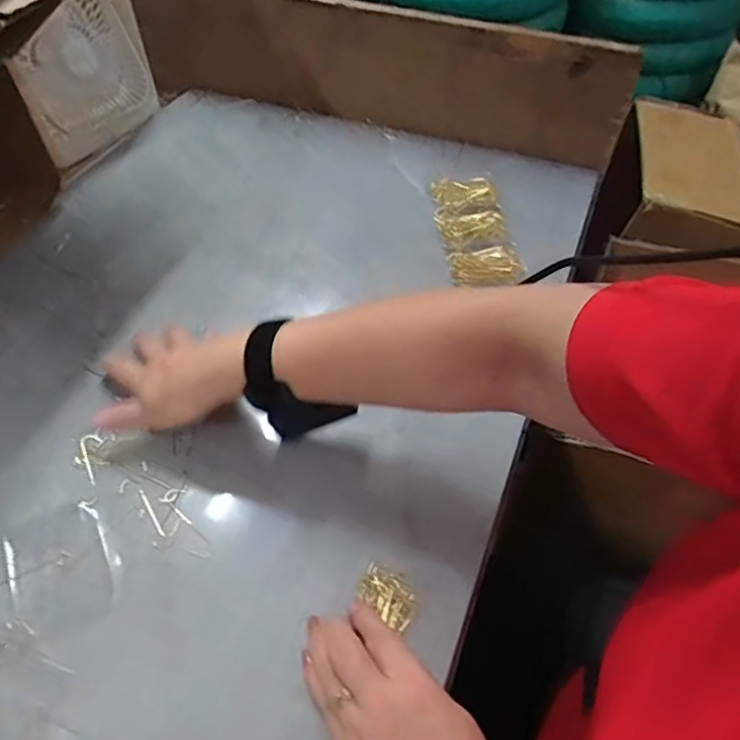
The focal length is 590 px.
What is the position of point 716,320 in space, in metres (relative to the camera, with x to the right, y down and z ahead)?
(0.148, -0.021, 0.254)

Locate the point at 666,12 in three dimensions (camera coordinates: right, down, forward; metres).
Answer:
(0.704, -0.848, 1.405)

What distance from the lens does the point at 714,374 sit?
0.24m

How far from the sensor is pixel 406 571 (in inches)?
16.34

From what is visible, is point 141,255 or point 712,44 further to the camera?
point 712,44

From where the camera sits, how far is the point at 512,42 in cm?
69.4

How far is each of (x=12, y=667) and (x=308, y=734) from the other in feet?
0.64

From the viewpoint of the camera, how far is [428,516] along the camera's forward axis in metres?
0.44

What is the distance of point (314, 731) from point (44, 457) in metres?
0.30

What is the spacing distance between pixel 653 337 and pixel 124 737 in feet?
1.21

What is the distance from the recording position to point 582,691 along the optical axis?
0.48 meters

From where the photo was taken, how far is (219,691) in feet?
1.20

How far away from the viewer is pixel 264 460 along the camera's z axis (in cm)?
47.7

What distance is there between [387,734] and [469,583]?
12.2cm

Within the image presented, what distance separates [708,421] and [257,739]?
11.96 inches

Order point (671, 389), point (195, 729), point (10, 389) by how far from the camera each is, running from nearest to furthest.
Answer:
point (671, 389) < point (195, 729) < point (10, 389)

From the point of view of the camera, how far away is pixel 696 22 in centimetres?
143.6

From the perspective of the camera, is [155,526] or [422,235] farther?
[422,235]

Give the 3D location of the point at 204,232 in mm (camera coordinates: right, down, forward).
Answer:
(-190, -159, 681)

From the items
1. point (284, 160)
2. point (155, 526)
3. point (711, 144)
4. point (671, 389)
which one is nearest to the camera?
point (671, 389)

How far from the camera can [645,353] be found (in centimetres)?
26.4

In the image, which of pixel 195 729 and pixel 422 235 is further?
pixel 422 235

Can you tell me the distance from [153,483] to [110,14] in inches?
26.75
